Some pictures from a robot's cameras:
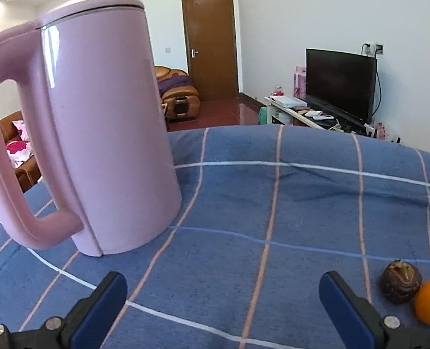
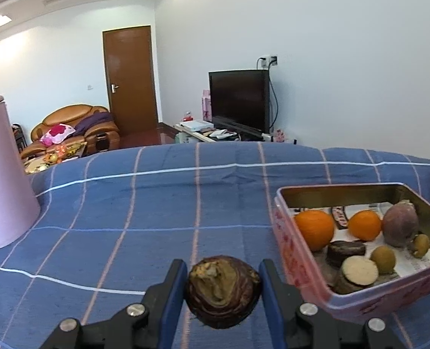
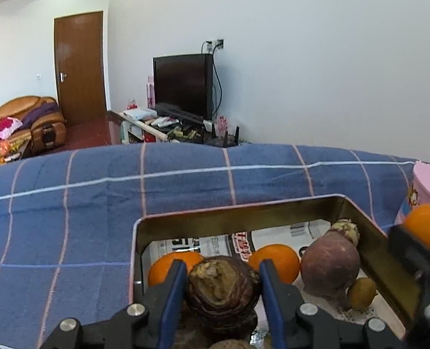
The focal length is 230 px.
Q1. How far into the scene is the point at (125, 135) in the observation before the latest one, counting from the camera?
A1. 4049mm

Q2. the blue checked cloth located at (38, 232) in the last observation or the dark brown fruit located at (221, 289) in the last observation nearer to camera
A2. the dark brown fruit

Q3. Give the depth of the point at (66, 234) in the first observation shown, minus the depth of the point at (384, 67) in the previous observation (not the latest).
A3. -662mm

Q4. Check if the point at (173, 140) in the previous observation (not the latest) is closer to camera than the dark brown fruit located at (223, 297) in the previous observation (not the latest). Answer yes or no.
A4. no

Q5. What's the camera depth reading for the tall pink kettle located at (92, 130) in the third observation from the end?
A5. 147mm

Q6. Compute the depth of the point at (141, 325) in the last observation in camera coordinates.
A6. 67mm

